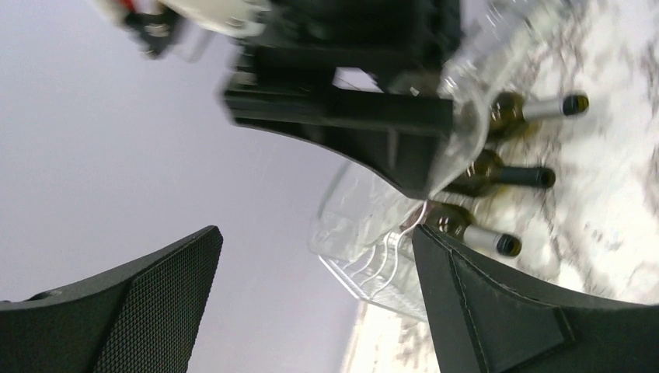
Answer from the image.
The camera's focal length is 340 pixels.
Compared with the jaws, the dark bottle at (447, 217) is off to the right.
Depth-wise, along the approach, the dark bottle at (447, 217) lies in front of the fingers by 194 mm.
